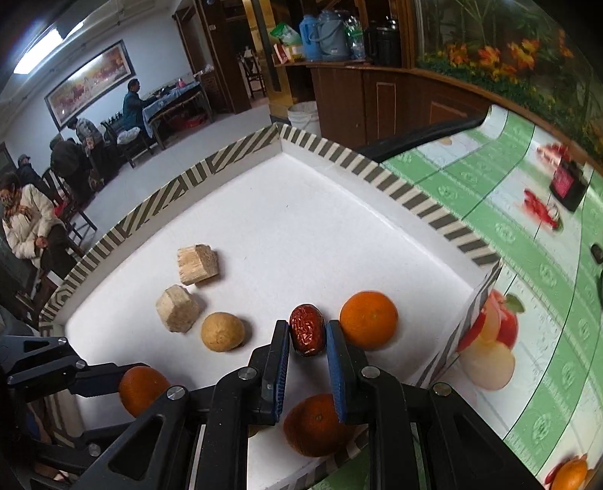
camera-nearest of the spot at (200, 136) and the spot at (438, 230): the spot at (438, 230)
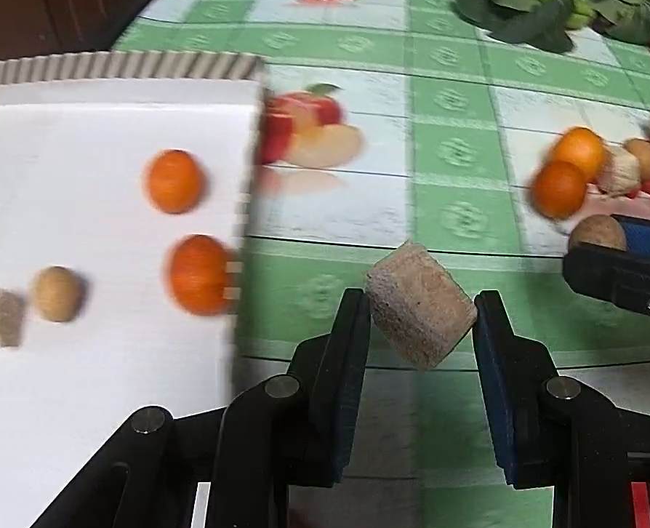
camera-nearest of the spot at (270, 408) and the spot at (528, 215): the spot at (270, 408)
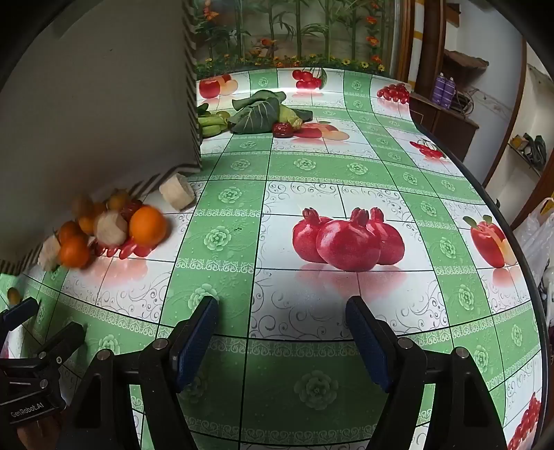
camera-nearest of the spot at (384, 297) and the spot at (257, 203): the spot at (384, 297)
